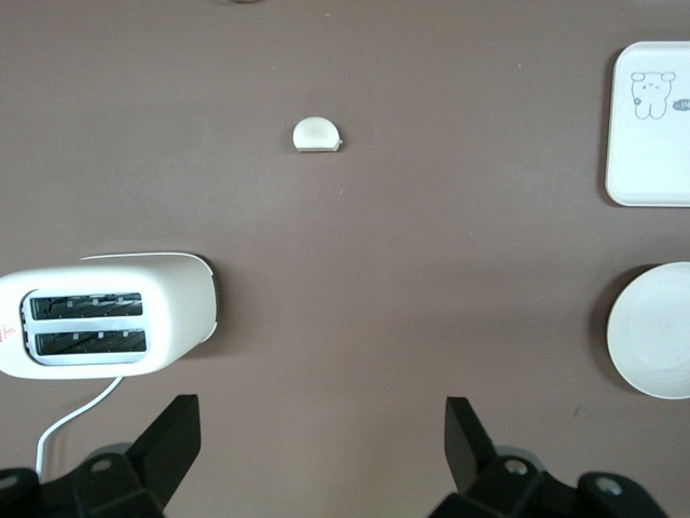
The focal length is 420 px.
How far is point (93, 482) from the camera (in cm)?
10.0
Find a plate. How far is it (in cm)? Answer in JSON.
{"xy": [648, 337], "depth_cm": 60.1}
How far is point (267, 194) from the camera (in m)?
0.602
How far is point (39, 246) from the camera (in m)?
0.616
